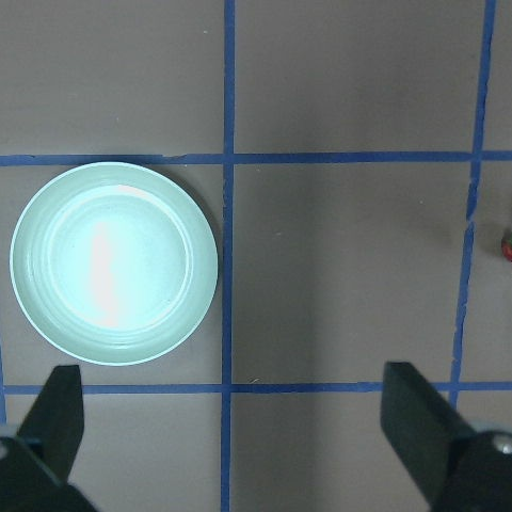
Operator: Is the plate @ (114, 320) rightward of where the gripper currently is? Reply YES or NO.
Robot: NO
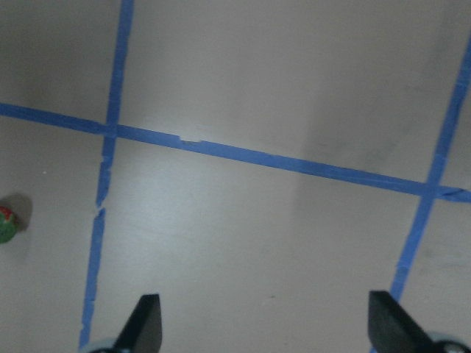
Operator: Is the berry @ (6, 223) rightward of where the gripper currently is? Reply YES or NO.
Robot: NO
